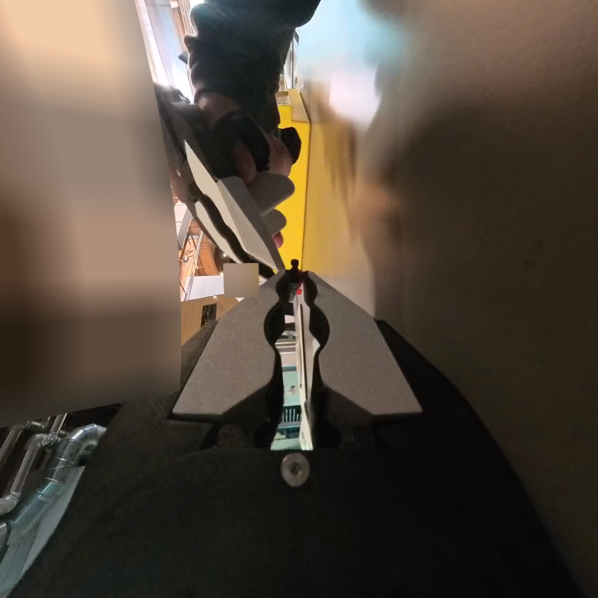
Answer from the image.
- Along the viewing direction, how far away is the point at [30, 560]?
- About 194.7 cm.
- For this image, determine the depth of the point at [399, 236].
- Somewhere near 10.1 cm.
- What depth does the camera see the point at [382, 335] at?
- Around 9.0 cm.
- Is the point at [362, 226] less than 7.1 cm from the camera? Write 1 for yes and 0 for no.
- 0
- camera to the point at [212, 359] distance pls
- Maybe 7.9 cm.
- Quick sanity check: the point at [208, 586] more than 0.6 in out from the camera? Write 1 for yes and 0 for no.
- 1
